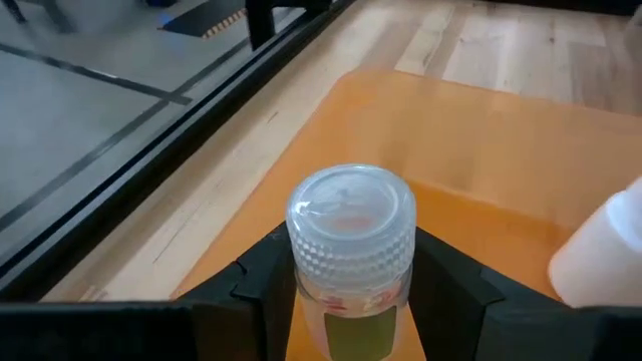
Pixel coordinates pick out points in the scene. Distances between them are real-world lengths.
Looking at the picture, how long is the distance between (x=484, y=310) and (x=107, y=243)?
200 mm

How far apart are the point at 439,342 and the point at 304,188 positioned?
5.2 cm

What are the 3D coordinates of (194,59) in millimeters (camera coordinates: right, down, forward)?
(-934, -895, 2331)

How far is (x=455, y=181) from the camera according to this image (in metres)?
0.196

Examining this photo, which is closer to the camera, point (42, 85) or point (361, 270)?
point (361, 270)

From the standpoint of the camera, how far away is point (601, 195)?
0.163 m

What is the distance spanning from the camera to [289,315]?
0.307 ft

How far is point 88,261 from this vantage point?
0.179 metres

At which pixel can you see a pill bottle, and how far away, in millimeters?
[351,256], 76 millimeters

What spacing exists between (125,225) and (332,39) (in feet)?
0.899

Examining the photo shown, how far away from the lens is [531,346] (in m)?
0.050

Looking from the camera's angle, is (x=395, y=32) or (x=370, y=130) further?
(x=395, y=32)

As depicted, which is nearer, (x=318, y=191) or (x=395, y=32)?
(x=318, y=191)

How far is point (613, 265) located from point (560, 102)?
0.186 metres

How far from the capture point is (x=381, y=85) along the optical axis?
6.83 inches

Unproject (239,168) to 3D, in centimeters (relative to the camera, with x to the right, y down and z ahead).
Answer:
(-5.9, -1.0, 22.6)

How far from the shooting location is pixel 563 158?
0.161 meters

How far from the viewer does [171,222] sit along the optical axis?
19.6 centimetres
